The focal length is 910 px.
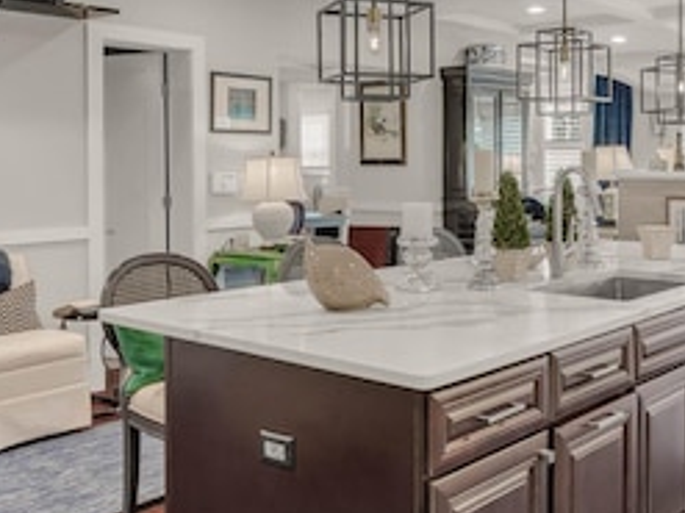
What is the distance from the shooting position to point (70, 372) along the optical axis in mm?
4648

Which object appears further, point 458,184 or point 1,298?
point 458,184

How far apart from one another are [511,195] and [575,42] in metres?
0.70

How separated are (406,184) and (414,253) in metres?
4.77

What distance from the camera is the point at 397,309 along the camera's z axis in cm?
259

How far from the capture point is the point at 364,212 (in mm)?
7674

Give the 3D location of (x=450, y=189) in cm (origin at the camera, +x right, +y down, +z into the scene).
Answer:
(95, -58, 777)

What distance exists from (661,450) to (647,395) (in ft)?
0.69

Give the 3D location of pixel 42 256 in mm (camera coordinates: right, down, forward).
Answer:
(-1643, -17, 5434)

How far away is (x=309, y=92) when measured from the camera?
7067 mm

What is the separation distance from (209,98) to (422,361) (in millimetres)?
4538

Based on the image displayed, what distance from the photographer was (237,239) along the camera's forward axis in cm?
636

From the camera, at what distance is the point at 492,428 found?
2.03 meters

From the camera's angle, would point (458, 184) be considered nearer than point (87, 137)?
No

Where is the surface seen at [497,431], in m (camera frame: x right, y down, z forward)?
(0.35, 0.39, 2.05)

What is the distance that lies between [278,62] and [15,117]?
1.95m

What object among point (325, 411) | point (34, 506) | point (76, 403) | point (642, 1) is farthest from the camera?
point (642, 1)

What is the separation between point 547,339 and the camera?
2.15 m

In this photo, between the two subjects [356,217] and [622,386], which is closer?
[622,386]

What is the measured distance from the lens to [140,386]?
9.98 feet

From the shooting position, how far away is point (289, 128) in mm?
6920

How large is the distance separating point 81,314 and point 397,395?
295 cm

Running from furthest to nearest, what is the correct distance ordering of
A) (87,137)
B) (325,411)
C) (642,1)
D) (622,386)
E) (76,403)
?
1. (642,1)
2. (87,137)
3. (76,403)
4. (622,386)
5. (325,411)
